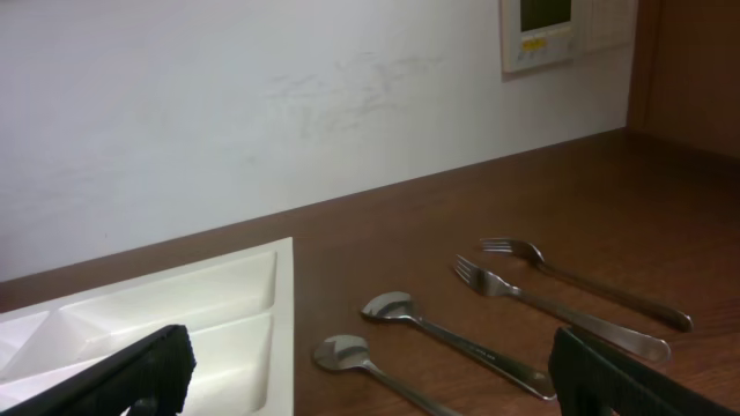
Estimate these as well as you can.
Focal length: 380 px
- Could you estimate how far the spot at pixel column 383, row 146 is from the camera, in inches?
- The z-distance from the camera to the spot at pixel column 383, row 146 is 24.5 in.
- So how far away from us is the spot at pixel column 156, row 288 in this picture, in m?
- The spot at pixel column 156, row 288 has a depth from the camera of 0.407 m.
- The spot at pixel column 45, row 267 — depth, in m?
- The camera sees the spot at pixel column 45, row 267 at a depth of 0.607 m.
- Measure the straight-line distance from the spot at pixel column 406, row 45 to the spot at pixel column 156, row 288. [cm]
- The distance from the spot at pixel column 406, row 45 to the spot at pixel column 156, row 288 is 46.6 cm.
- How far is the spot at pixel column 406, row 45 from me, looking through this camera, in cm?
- Seen from the camera, the spot at pixel column 406, row 45 lies at a depth of 56.3 cm.
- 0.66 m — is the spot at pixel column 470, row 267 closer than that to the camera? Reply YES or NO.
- YES
